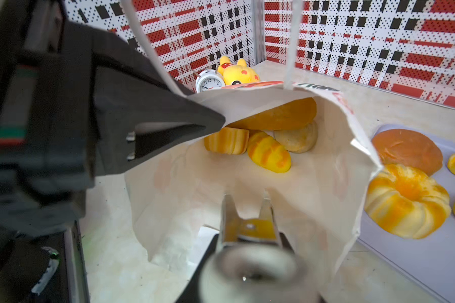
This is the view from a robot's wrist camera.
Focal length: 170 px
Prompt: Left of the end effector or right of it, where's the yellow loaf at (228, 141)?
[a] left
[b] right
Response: a

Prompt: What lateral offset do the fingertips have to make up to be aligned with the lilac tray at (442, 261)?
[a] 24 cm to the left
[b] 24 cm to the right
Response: b

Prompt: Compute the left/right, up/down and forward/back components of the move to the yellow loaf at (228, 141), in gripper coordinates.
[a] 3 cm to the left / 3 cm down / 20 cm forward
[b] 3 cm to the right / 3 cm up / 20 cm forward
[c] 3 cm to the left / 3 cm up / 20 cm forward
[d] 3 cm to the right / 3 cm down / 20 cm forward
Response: a

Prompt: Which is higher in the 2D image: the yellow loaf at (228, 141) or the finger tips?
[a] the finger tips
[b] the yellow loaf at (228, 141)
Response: b

